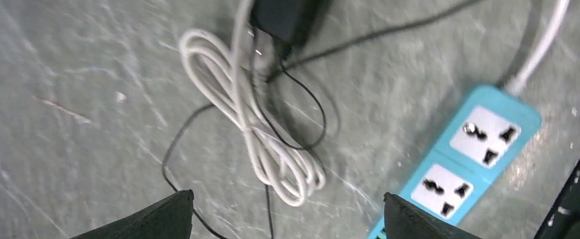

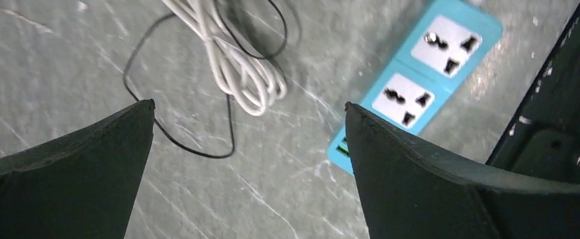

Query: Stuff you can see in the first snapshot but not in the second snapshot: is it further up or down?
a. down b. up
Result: b
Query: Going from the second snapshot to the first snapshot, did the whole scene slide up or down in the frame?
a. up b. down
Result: b
